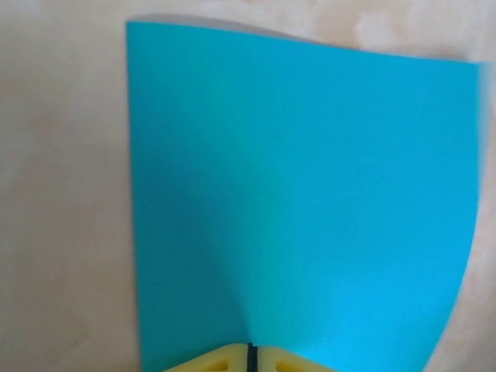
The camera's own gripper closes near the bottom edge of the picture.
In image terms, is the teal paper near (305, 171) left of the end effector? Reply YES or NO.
NO
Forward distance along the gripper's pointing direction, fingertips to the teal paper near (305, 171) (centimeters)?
2.1 centimeters or so.
